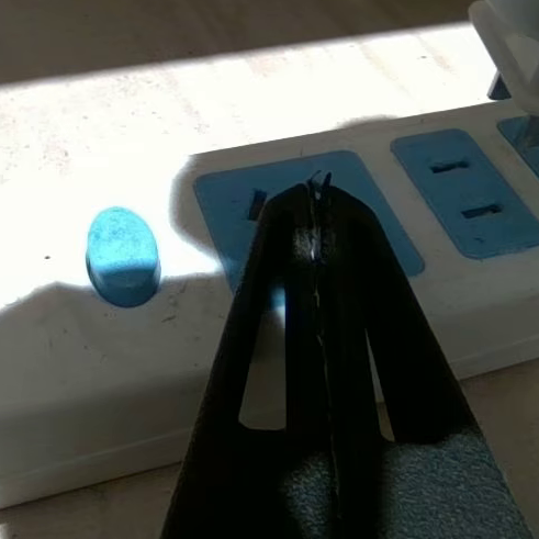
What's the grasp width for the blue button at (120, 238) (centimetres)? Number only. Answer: 1.1
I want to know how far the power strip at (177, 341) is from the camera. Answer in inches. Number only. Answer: 4.2
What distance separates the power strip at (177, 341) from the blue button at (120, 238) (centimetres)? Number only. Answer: 1.9
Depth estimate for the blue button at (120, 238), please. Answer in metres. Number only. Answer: 0.112
